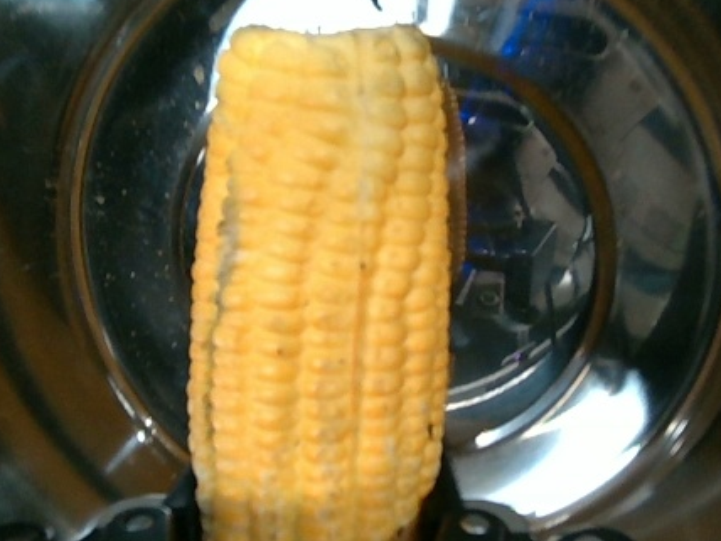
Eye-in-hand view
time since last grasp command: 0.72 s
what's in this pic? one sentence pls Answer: A wrist camera view of a piece of corn on the cob held over a shiny, reflective round bowl or pot.
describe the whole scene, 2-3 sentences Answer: A piece of yellow corn on the cob fills the middle of the frame, running up from the bottom edge where dark gripper parts are visible on both sides. Behind it is a shiny round container with bright glare at the lower right. Reflections and a few bluish glints show on its surface.
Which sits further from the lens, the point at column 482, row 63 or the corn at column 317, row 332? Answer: The point at column 482, row 63.
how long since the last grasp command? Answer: 0.72 s
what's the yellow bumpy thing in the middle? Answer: corn on the cob
